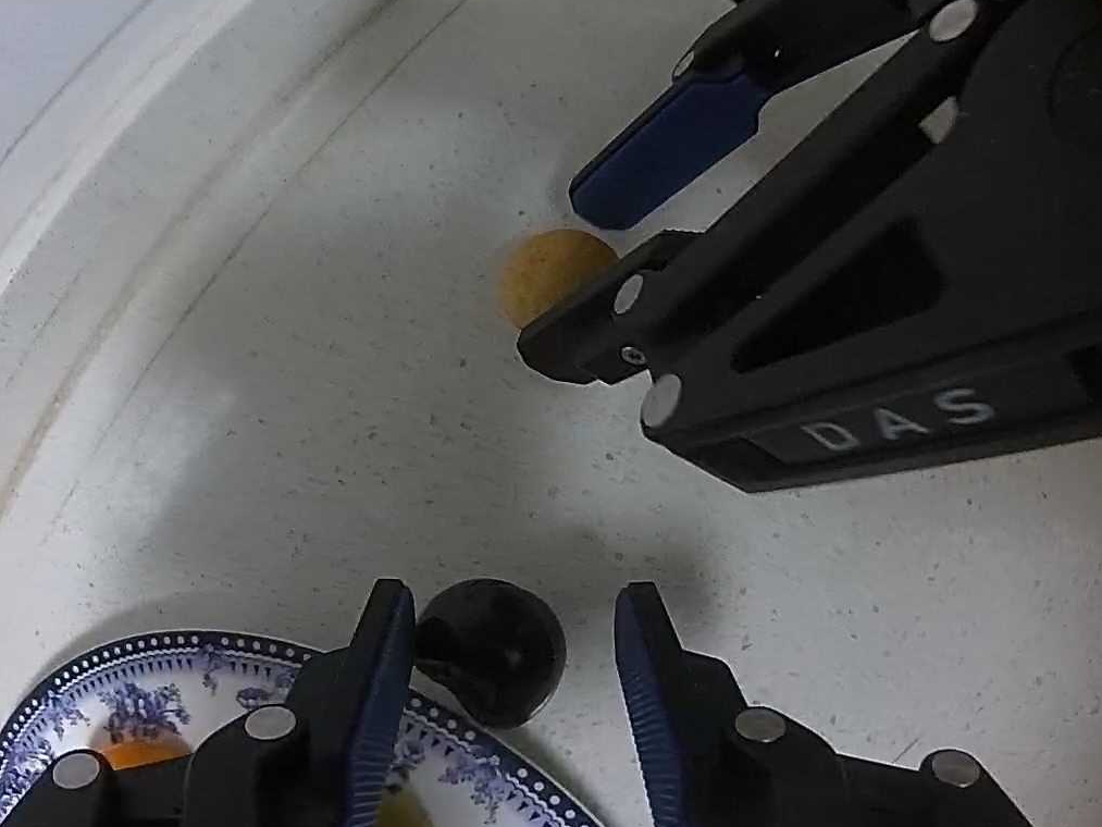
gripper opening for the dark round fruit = 1 in
